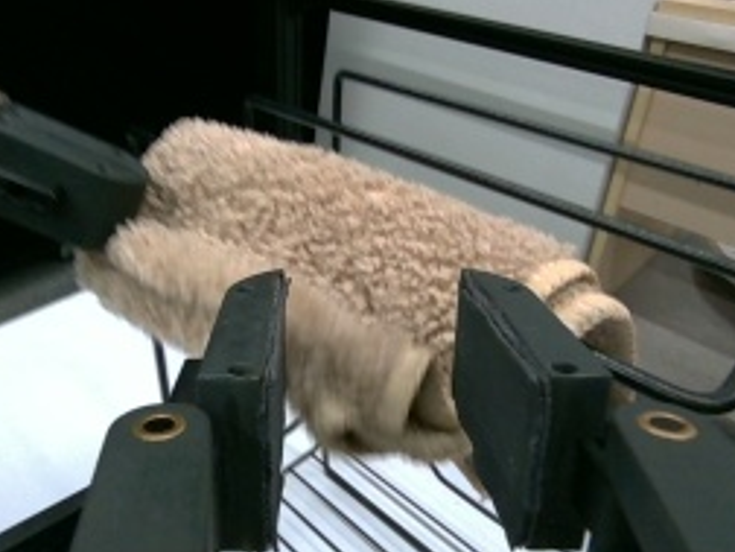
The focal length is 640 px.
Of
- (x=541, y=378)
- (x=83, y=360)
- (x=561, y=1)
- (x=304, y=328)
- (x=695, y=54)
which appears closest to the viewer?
(x=541, y=378)

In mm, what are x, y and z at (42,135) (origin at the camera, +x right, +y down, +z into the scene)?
(-85, -37, 159)

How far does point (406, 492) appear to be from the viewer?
1.349 ft

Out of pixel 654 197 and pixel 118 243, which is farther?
pixel 654 197

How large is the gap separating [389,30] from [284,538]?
1.454m

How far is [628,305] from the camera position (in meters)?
1.663

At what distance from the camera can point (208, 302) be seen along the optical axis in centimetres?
15.4

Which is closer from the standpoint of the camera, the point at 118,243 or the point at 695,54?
the point at 118,243

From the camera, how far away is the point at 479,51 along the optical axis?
146.3 cm

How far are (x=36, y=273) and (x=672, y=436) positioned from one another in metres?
1.851

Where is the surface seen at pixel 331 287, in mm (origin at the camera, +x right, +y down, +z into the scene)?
(-9, 3, 154)

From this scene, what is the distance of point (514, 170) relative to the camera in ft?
4.997

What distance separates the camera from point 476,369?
92 mm

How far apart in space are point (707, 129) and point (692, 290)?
0.614 metres

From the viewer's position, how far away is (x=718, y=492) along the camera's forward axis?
0.192ft

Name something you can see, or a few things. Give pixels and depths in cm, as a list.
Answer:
- beige fluffy towel (342, 243): 15.8 cm
- rack (721, 293): 172.5 cm

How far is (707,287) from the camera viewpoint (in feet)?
5.735

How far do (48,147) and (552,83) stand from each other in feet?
4.490
